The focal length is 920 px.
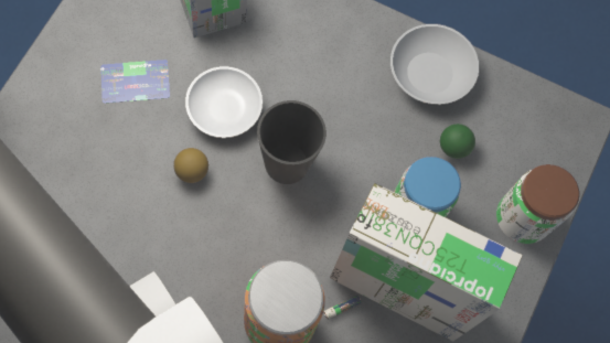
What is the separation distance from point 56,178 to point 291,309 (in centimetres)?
36.5

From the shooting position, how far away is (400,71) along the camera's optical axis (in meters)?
1.181

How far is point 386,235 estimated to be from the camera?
0.910 m

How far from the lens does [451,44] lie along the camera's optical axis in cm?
119.2

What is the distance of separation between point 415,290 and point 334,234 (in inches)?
6.64

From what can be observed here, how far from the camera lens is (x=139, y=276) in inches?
42.51

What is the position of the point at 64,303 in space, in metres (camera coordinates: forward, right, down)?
(0.603, -0.160, 0.088)

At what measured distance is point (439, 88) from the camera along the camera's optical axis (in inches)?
46.62

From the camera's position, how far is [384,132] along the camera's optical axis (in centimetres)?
116.3

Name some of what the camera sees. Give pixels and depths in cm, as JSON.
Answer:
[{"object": "box", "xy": [424, 265], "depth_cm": 90.3}]

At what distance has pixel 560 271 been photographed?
77.78 inches

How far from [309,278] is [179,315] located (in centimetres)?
36.2

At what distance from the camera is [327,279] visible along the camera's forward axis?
1.096 metres

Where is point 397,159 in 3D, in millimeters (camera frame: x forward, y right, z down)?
(1153, 115, -15)
